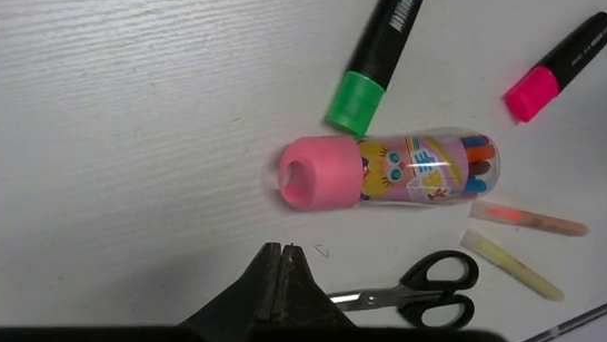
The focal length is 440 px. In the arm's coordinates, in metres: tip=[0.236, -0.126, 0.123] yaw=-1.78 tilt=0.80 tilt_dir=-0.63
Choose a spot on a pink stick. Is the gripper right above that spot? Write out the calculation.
Pink stick: at (529, 220)
Where the gripper would land: (214, 204)
Error right in the picture ≈ 0.237 m
Error up in the picture ≈ -0.025 m
Picture right, in the arm's axes = (cos(yaw), sin(yaw)) = (cos(-1.78), sin(-1.78)) = (-0.208, -0.978)
Picture up, in the arm's axes = (-sin(yaw), cos(yaw)) = (0.978, -0.208)
Move = error right × picture right + error up × picture up = 0.237 × (-0.208, -0.978) + (-0.025) × (0.978, -0.208) = (-0.074, -0.227) m
New position = tip + move = (0.236, -0.126) + (-0.074, -0.227) = (0.162, -0.353) m
Length of the move = √((-0.074)² + (-0.227)²) = 0.239 m
Lined up (within 0.02 m)? 0.239 ≥ 0.02, so no
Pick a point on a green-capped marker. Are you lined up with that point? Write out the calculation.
Green-capped marker: at (376, 49)
Where the gripper would land: (214, 204)
Error right in the picture ≈ 0.094 m
Error up in the picture ≈ 0.090 m
Picture right, in the arm's axes = (cos(yaw), sin(yaw)) = (cos(-1.78), sin(-1.78)) = (-0.208, -0.978)
Picture up, in the arm's axes = (-sin(yaw), cos(yaw)) = (0.978, -0.208)
Move = error right × picture right + error up × picture up = 0.094 × (-0.208, -0.978) + 0.090 × (0.978, -0.208) = (0.068, -0.111) m
New position = tip + move = (0.236, -0.126) + (0.068, -0.111) = (0.304, -0.237) m
Length of the move = √(0.068² + (-0.111)²) = 0.130 m
Lined up (within 0.02 m)? 0.130 ≥ 0.02, so no
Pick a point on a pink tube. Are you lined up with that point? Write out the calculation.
Pink tube: at (385, 168)
Where the gripper would land: (214, 204)
Error right in the picture ≈ 0.088 m
Error up in the picture ≈ 0.021 m
Picture right, in the arm's axes = (cos(yaw), sin(yaw)) = (cos(-1.78), sin(-1.78)) = (-0.208, -0.978)
Picture up, in the arm's axes = (-sin(yaw), cos(yaw)) = (0.978, -0.208)
Move = error right × picture right + error up × picture up = 0.088 × (-0.208, -0.978) + 0.021 × (0.978, -0.208) = (0.002, -0.090) m
New position = tip + move = (0.236, -0.126) + (0.002, -0.090) = (0.238, -0.216) m
Length of the move = √(0.002² + (-0.090)²) = 0.090 m
Lined up (within 0.02 m)? 0.090 ≥ 0.02, so no
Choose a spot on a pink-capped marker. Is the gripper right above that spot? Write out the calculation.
Pink-capped marker: at (561, 65)
Where the gripper would land: (214, 204)
Error right in the picture ≈ 0.245 m
Error up in the picture ≈ 0.088 m
Picture right, in the arm's axes = (cos(yaw), sin(yaw)) = (cos(-1.78), sin(-1.78)) = (-0.208, -0.978)
Picture up, in the arm's axes = (-sin(yaw), cos(yaw)) = (0.978, -0.208)
Move = error right × picture right + error up × picture up = 0.245 × (-0.208, -0.978) + 0.088 × (0.978, -0.208) = (0.035, -0.258) m
New position = tip + move = (0.236, -0.126) + (0.035, -0.258) = (0.271, -0.384) m
Length of the move = √(0.035² + (-0.258)²) = 0.260 m
Lined up (within 0.02 m)? 0.260 ≥ 0.02, so no
